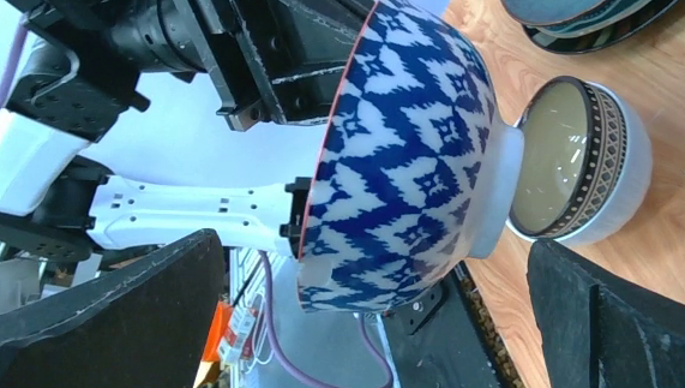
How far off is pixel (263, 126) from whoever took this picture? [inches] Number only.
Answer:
32.4
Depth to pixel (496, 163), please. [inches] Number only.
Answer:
6.1
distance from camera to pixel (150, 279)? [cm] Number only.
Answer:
11.1
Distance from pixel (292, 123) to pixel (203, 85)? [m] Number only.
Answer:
0.559
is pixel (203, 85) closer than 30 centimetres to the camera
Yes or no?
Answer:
No
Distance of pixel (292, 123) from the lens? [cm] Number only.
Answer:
24.9
